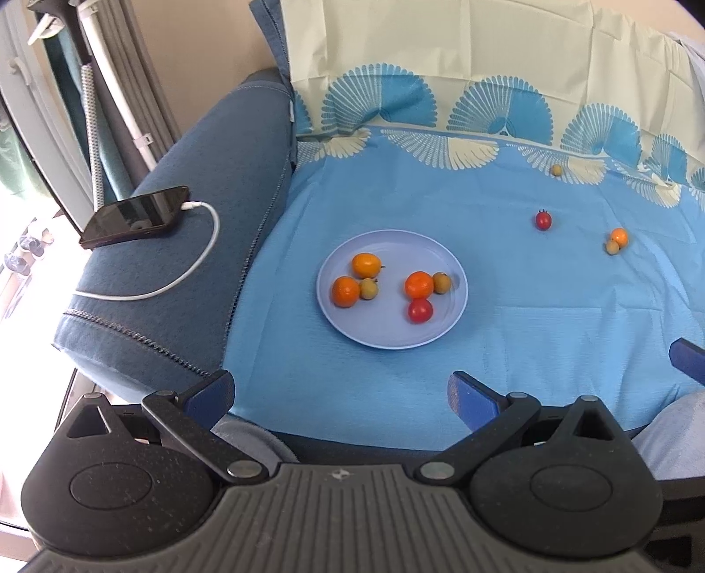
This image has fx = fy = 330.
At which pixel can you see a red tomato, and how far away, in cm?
x=419, y=309, 37.6 centimetres
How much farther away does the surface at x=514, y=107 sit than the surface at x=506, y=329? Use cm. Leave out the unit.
18.9
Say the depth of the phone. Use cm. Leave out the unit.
31.7
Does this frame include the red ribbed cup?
no
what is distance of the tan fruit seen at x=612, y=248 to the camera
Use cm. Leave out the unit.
41.2
